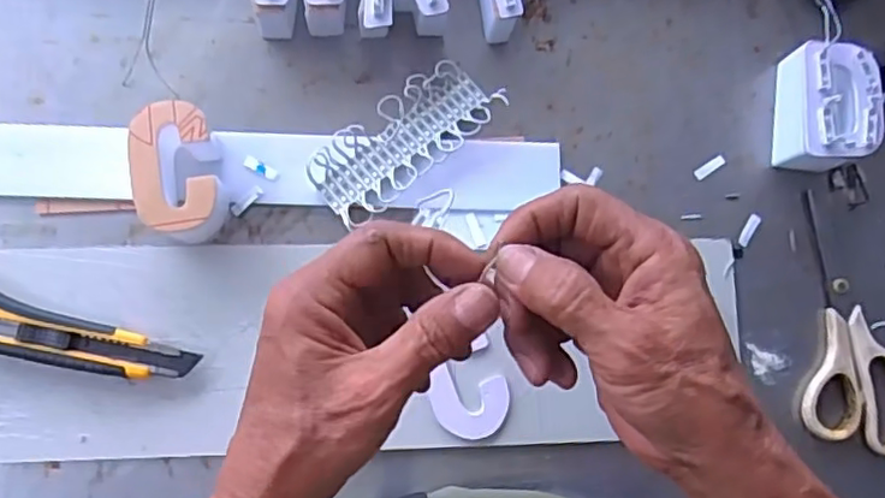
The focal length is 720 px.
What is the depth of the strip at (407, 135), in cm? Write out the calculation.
Opposite edges: (343, 225), (506, 89)
Physical span ≈ 14.9 cm
Span in pixels = √((506 - 343)² + (225 - 89)²) = 212 px
Distance = focal length · physical span / span in pixels = 720 · 14.9 / 212 = 50.6 cm
